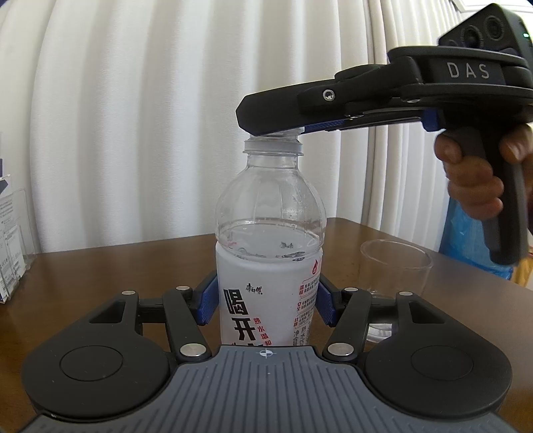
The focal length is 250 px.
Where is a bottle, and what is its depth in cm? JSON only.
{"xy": [270, 215], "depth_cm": 11.1}
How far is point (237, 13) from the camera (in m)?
0.431
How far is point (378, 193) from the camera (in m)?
0.659
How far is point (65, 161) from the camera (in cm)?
33.9
